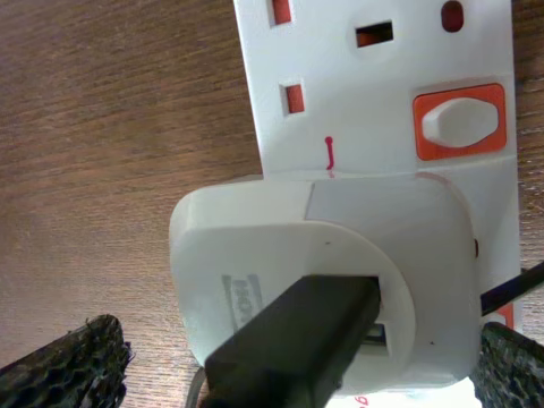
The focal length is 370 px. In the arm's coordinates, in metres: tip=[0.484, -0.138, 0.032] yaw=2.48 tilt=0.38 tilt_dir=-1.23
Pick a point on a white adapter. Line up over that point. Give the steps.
White adapter: pixel (382, 198)
Where the gripper would land: (338, 276)
Offset right in the image ≈ 0.019 m
Offset up in the image ≈ 0.042 m
Image right, in the arm's axes = (cos(yaw), sin(yaw)) = (cos(2.48), sin(2.48)) = (-0.789, 0.614)
Image up, in the arm's axes = (-sin(yaw), cos(yaw)) = (-0.614, -0.789)
Move = offset right × image right + offset up × image up = 0.019 × (-0.789, 0.614) + 0.042 × (-0.614, -0.789) = (-0.041, -0.021) m
Target = tip + move = (0.484, -0.138) + (-0.041, -0.021) = (0.443, -0.159) m
Length of the move = √((-0.041)² + (-0.021)²) = 0.046 m
Lined up to begin with (within 0.02 m)? 0.046 ≥ 0.02, so no
